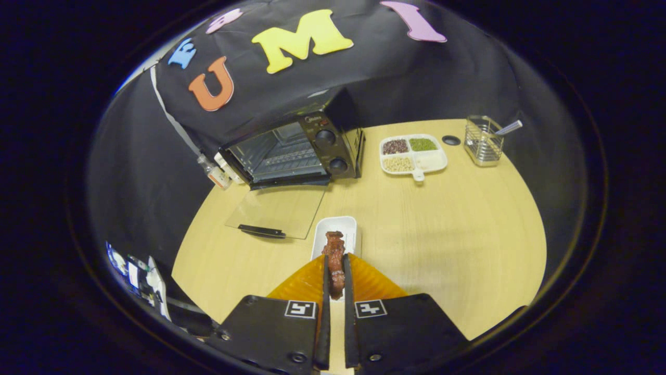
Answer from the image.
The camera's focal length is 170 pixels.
The estimated depth of point [326, 200] from the camera is 37.4 centimeters.
As the crow flies, point [326, 200] to point [455, 249] is 28.6 centimeters.
The estimated depth of point [455, 249] from the camera is 20.2 centimeters.
From the lens, point [292, 261] is about 29.3 centimeters away.
The segment joining point [345, 215] and point [310, 107] has a length of 25.0 centimeters.
Of point [389, 140] and point [345, 215], the one with the larger depth is point [389, 140].
Relative to the camera, point [361, 148] sits at a depth of 43.0 centimeters.
The camera sees point [310, 107] at a depth of 27.6 centimeters.
